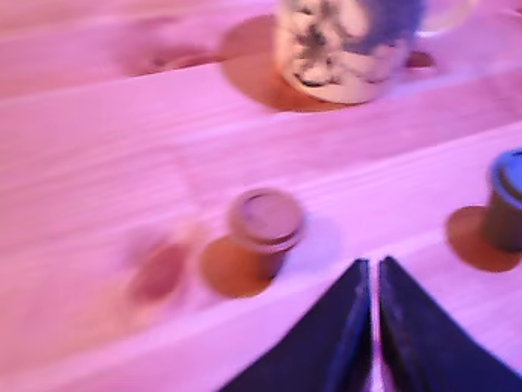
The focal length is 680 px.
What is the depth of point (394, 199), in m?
0.33
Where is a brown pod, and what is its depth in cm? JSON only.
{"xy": [265, 214], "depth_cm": 26.6}
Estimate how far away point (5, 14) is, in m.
0.37
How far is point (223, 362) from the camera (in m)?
0.25
